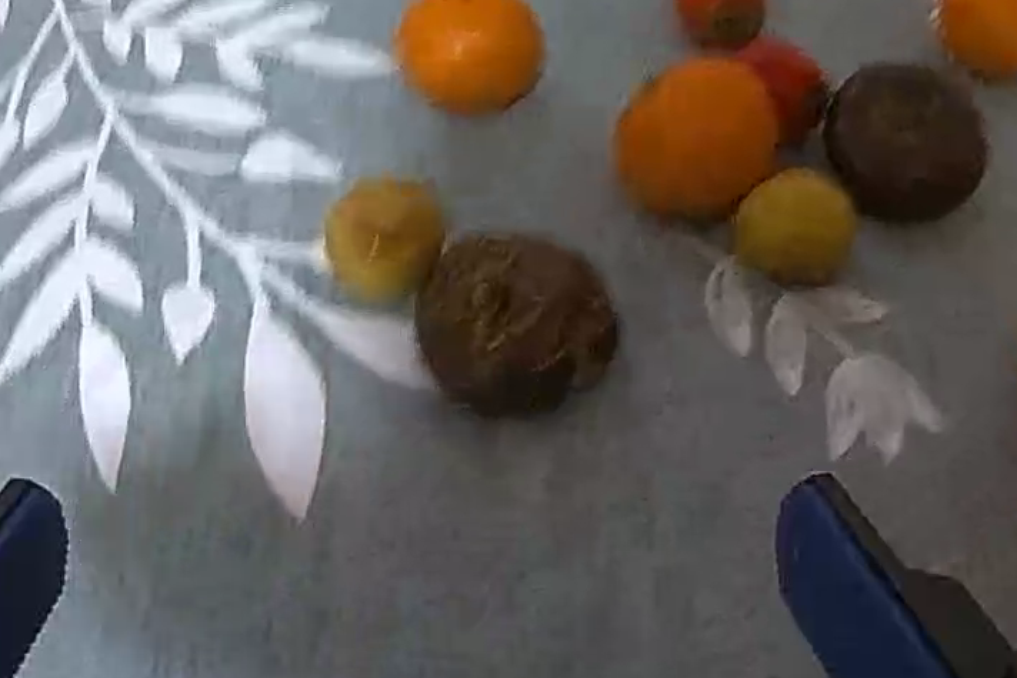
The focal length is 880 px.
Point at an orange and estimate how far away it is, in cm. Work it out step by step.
Position in the image: (697, 134)
Opposite edges: (645, 85), (749, 194)
Size in the image = √((749 - 645)² + (194 - 85)²) = 151 px
True size ≈ 3.5 cm
Depth = focal length × true size / size in the image = 880 × 3.5 / 151 = 20.4 cm
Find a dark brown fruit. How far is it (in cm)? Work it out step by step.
Position in the image: (514, 320)
Opposite edges: (417, 324), (617, 324)
Size in the image = 617 - 417 = 200 px
True size ≈ 4.0 cm
Depth = focal length × true size / size in the image = 880 × 4.0 / 200 = 17.6 cm
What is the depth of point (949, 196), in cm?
18.7
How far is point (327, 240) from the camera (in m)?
0.198
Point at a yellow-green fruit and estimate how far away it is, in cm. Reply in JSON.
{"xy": [793, 230], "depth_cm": 18.1}
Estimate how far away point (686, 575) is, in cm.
14.7
